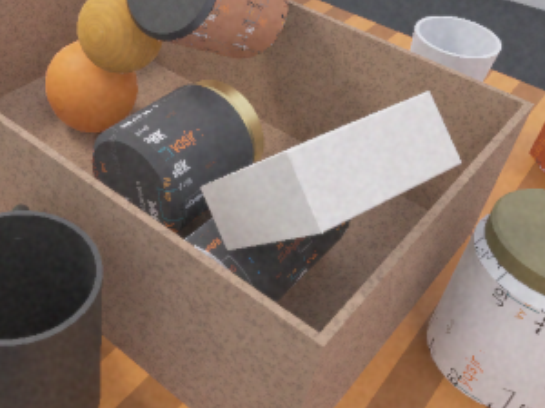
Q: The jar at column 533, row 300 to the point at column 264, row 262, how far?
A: ~14.1cm
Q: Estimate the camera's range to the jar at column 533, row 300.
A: ~38.7cm
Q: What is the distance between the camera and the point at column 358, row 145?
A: ~34.2cm
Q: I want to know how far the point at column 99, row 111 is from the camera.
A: ~52.7cm
